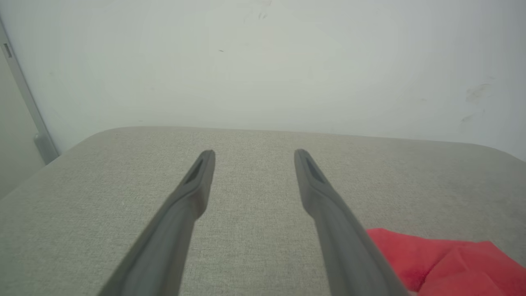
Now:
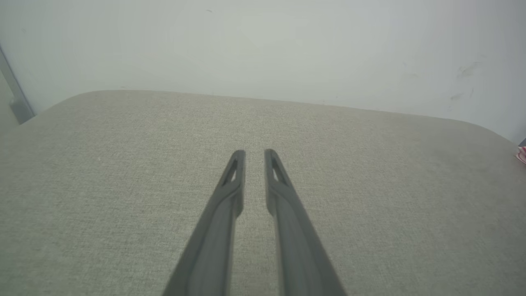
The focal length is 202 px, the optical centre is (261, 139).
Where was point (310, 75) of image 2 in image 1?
[318, 105]
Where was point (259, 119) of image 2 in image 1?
[271, 154]
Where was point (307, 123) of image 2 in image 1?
[319, 157]
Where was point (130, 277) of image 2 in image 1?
out of view
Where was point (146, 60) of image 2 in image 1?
[162, 96]
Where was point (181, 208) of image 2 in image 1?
[202, 255]
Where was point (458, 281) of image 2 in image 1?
out of view
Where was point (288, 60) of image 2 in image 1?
[296, 91]
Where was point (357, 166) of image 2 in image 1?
[371, 203]
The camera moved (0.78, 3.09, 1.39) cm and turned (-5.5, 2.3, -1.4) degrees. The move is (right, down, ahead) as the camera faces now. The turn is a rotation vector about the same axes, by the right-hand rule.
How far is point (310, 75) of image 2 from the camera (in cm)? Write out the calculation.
Same point in image 1: (318, 105)
Lens distortion: small
Corrected for the turn = (318, 105) rotated by (5.5, -2.3, 1.4) degrees = (311, 86)
Disparity in y = 86 - 75 = 11 px
Pixels from centre = 86 - 139 = -53 px
Depth = (focal length * move down - pixels from centre * move ahead) / disparity = (202 * 3.09 - (-53) * 1.39) / 11 = (624.18 - (-73.67)) / 11 = 697.85 / 11 = 63.4 cm
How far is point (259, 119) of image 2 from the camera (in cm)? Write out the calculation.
Same point in image 1: (271, 154)
Lens distortion: small
Corrected for the turn = (271, 154) rotated by (5.5, -2.3, 1.4) degrees = (263, 135)
Disparity in y = 135 - 119 = 16 px
Pixels from centre = 135 - 139 = -4 px
Depth = (focal length * move down - pixels from centre * move ahead) / disparity = (202 * 3.09 - (-4) * 1.39) / 16 = (624.18 - (-5.56)) / 16 = 629.74 / 16 = 39.4 cm
